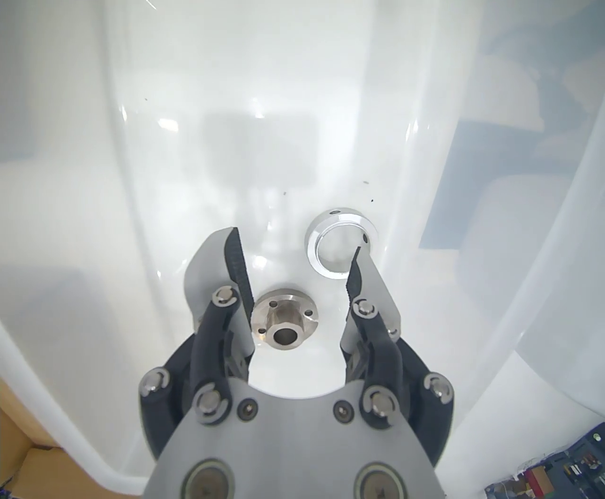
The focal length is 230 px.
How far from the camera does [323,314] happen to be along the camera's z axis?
193 millimetres

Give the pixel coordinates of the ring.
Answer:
[341, 248]

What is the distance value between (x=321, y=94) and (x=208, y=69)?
6.2 centimetres

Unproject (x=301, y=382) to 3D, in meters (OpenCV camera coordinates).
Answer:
(0.007, 0.134, 0.231)

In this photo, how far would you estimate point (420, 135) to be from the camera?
0.137 m

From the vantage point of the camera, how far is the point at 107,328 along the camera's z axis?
7.24 inches

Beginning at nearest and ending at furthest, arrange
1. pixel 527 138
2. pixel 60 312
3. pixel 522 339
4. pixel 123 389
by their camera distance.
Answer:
pixel 527 138, pixel 60 312, pixel 522 339, pixel 123 389

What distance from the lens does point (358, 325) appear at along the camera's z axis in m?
0.084

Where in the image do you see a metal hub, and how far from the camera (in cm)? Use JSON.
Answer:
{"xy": [284, 325], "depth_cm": 16.5}

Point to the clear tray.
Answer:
[260,117]

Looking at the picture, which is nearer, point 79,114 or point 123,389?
point 79,114

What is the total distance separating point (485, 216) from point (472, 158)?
0.048 m

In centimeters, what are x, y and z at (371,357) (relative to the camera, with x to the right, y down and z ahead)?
(2.5, 3.4, 7.2)

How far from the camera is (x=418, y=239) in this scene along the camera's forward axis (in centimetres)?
16.9

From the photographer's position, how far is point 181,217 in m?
0.149

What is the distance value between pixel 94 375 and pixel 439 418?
0.947ft

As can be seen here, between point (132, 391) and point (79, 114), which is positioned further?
point (132, 391)

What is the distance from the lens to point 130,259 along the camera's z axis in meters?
0.159

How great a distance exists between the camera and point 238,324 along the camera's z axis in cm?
8.8

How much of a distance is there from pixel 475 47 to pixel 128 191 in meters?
0.224
